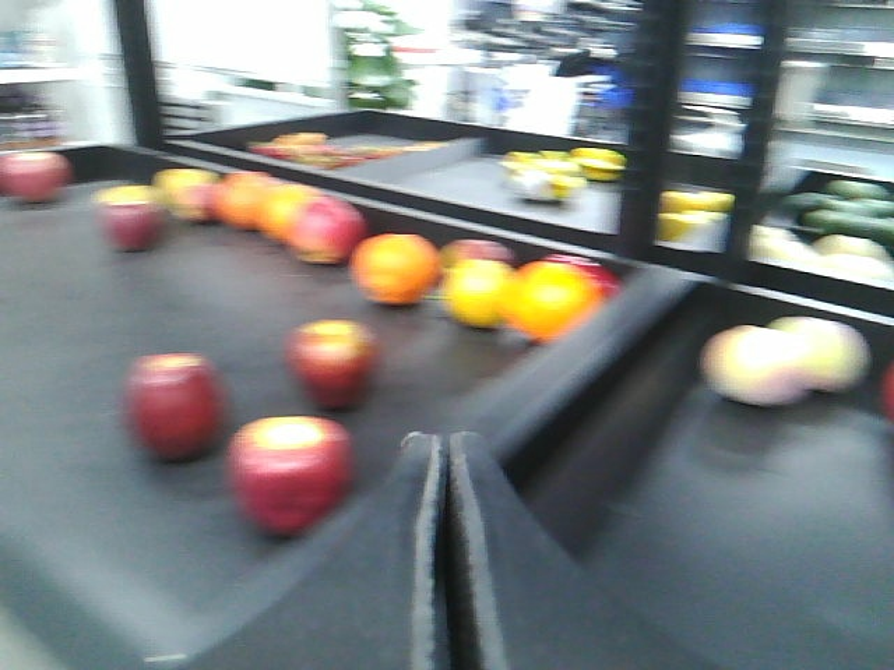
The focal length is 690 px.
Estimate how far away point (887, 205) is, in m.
1.29
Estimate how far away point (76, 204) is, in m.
1.25
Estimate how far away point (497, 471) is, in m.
0.10
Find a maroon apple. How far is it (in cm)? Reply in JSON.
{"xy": [327, 231], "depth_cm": 99.3}
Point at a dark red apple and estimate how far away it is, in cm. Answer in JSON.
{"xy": [330, 355], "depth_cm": 61.9}
